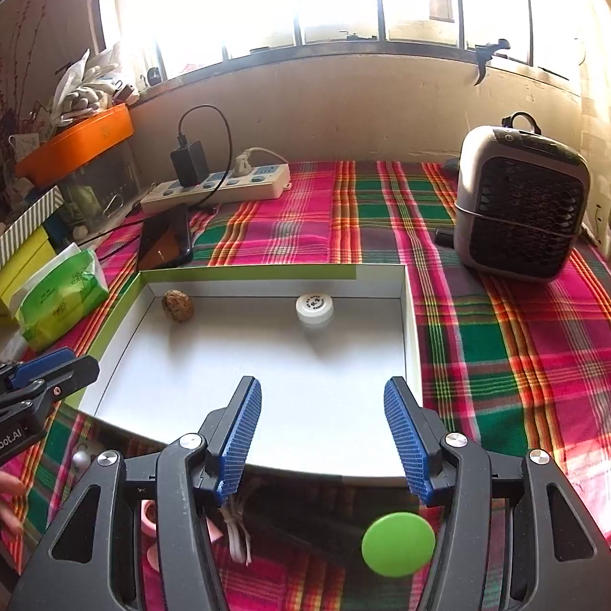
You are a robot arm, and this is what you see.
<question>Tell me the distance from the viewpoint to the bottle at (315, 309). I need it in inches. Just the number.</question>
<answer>8.1</answer>
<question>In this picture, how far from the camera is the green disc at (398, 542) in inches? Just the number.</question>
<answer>3.8</answer>
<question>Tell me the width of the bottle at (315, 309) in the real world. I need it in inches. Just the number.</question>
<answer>1.0</answer>
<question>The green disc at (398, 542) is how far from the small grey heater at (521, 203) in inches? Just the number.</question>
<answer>9.2</answer>
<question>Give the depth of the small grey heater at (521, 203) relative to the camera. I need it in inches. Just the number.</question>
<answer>7.0</answer>
